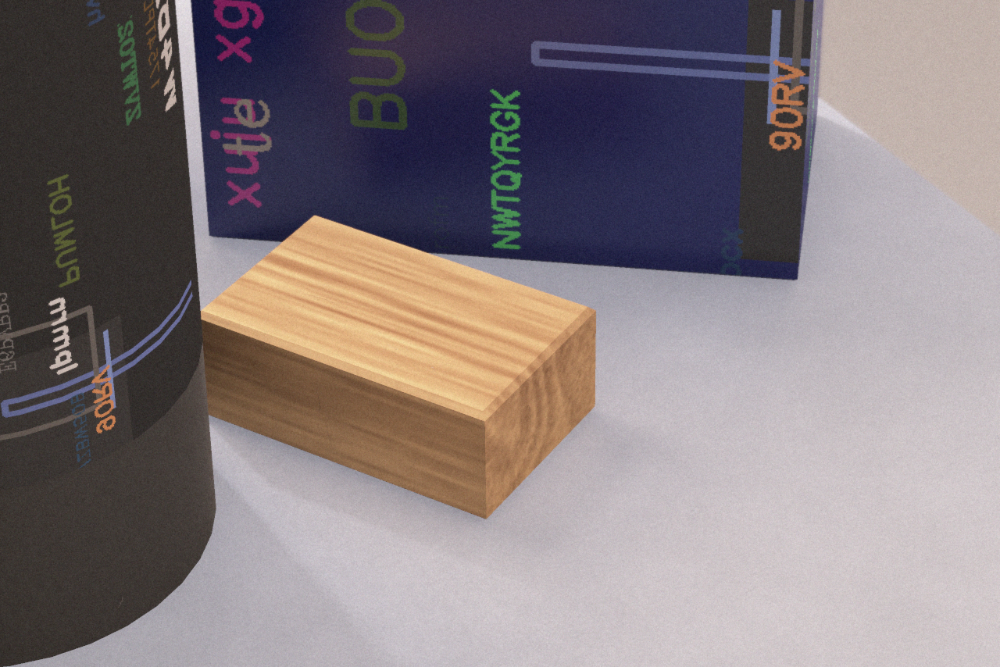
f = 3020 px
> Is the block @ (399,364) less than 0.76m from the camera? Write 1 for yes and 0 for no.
1
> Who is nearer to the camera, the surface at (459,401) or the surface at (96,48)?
the surface at (96,48)
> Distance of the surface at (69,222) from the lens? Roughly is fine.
0.50m
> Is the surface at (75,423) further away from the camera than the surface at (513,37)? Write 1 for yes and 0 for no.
0
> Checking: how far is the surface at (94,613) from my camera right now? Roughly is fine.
0.55m
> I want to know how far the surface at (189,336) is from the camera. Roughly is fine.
0.55m
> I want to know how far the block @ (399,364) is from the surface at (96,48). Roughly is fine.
0.11m
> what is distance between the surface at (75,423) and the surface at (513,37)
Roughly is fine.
0.14m
